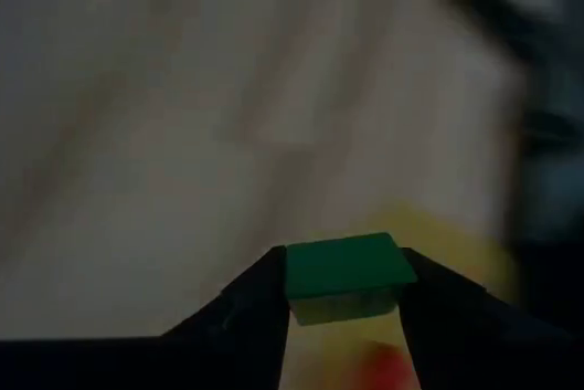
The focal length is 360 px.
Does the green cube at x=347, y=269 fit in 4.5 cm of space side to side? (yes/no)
Yes
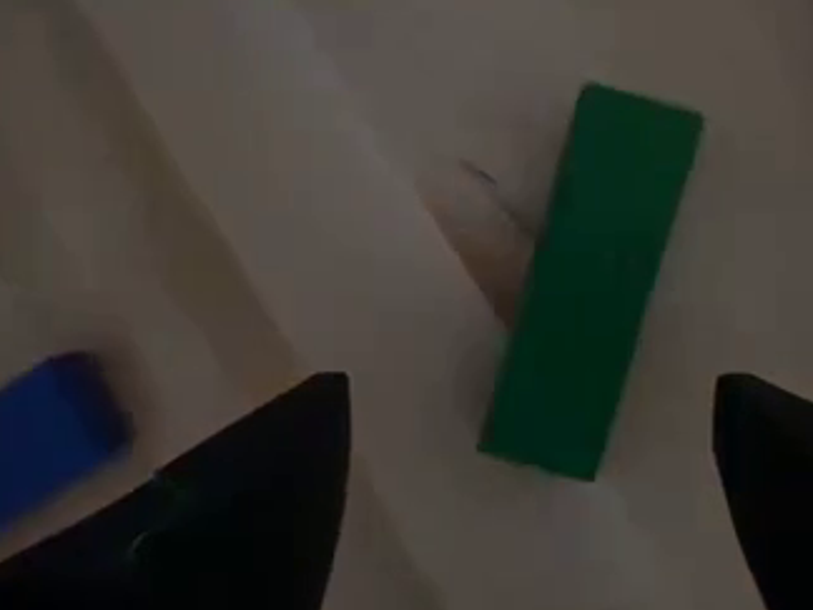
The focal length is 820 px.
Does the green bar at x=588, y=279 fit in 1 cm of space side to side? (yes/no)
No
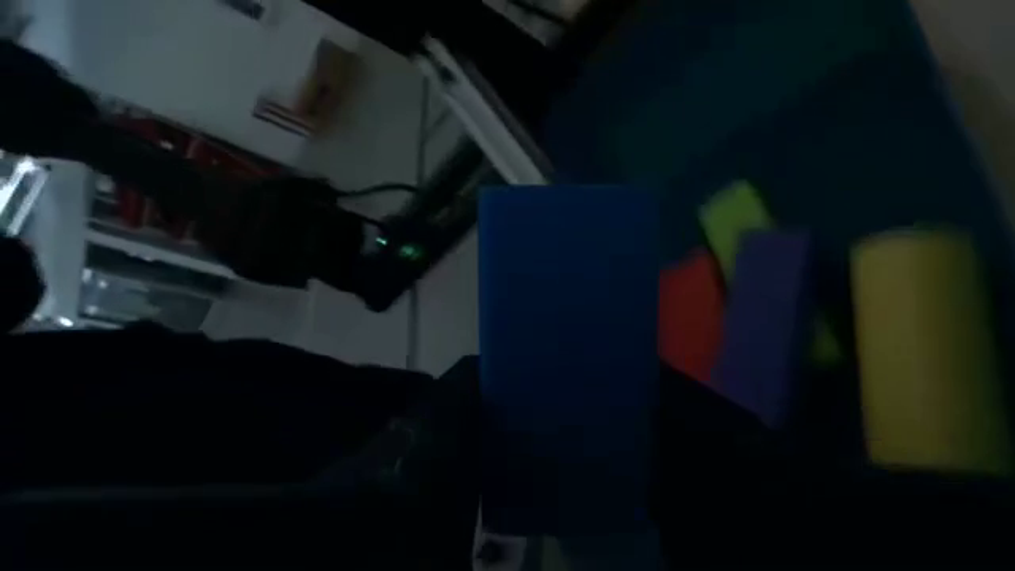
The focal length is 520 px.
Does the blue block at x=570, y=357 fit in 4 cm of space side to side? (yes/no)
Yes
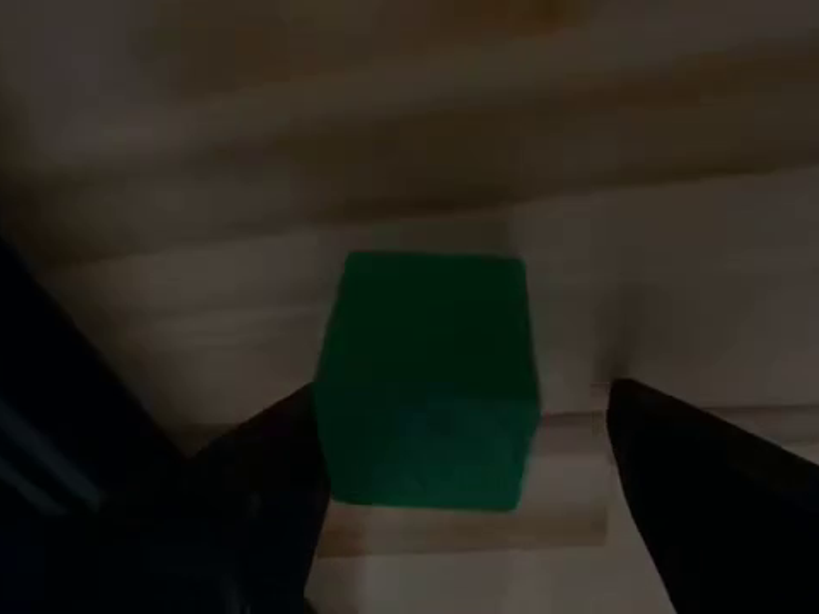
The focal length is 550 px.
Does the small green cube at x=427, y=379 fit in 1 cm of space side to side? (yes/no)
No
